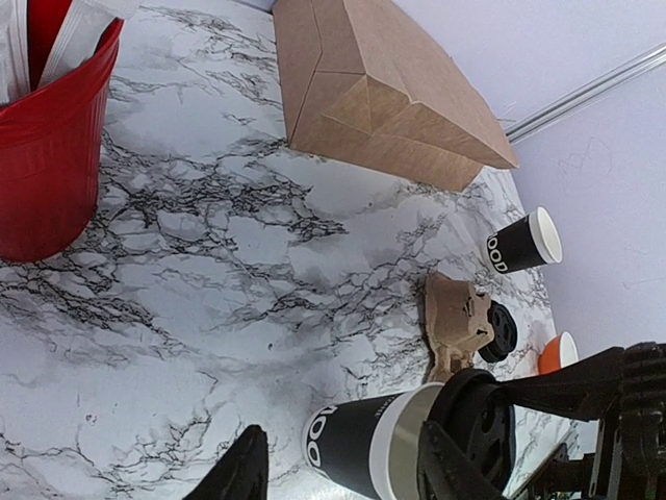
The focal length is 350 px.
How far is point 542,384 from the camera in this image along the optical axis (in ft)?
0.527

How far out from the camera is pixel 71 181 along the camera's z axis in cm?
13.6

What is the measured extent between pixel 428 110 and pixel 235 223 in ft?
0.677

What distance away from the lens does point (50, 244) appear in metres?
0.168

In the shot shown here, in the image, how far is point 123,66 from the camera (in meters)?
0.248

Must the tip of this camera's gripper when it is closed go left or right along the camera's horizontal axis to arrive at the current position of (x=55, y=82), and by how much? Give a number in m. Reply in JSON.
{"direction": "left", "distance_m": 0.093}

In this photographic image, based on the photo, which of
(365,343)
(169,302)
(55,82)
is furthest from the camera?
(365,343)

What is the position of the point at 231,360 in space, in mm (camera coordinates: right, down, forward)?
(-79, 76, 240)

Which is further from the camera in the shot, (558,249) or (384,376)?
(558,249)

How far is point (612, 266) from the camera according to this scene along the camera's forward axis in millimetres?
615

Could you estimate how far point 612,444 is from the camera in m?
0.138

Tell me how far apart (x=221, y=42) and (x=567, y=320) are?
848 mm

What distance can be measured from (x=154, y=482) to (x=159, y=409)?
0.168ft

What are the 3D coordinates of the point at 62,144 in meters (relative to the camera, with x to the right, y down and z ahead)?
(-0.111, -0.045, 0.106)

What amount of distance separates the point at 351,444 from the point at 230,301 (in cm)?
13.5

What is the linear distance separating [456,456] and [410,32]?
1.509 feet

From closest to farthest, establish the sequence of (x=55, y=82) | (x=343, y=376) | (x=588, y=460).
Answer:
1. (x=55, y=82)
2. (x=343, y=376)
3. (x=588, y=460)

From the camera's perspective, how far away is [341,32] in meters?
0.284

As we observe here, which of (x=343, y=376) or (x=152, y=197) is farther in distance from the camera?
(x=343, y=376)

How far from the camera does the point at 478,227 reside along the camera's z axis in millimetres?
542

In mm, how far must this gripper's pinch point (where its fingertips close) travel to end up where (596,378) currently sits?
139

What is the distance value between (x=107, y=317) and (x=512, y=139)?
3.062 ft

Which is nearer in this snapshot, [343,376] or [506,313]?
[343,376]

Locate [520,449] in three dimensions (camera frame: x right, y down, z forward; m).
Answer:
(0.281, 0.298, 0.439)

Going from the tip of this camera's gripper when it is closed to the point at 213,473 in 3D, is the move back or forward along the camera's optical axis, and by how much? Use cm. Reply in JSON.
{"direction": "back", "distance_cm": 2.7}

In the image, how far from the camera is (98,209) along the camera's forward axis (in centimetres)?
21.0

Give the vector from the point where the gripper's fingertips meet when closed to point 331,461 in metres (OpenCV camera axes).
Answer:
(-0.006, 0.087, 0.120)
